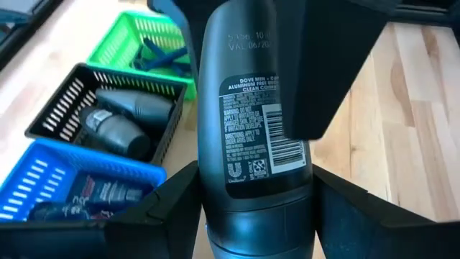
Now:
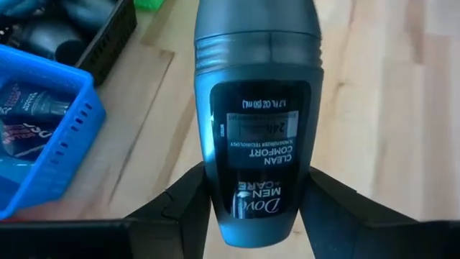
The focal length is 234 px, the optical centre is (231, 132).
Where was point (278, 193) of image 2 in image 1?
moved
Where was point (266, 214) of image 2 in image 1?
moved
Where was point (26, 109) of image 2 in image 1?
[103, 198]
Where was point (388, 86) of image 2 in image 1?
[391, 147]
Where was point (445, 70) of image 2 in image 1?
[433, 129]
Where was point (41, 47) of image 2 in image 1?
[114, 143]
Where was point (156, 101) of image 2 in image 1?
hidden
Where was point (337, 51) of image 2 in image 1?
[344, 120]
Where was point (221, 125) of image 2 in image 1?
moved
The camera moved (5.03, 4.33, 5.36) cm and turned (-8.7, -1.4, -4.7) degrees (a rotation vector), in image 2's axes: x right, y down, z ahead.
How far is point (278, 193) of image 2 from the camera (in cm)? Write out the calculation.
In image 1: it moved, so can't triangulate
Estimated depth ≈ 8.9 cm
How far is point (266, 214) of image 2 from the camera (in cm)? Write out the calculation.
In image 1: it moved, so can't triangulate
Estimated depth ≈ 9.2 cm
